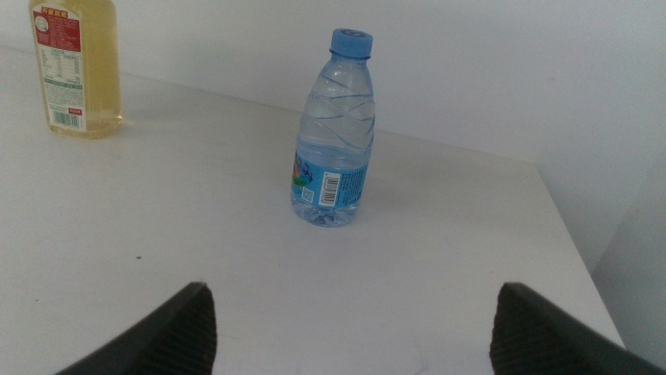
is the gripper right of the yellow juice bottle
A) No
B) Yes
B
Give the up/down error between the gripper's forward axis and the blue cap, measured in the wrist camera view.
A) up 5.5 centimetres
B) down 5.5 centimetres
A
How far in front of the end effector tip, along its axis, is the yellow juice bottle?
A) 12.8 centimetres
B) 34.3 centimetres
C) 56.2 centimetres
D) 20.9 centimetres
B
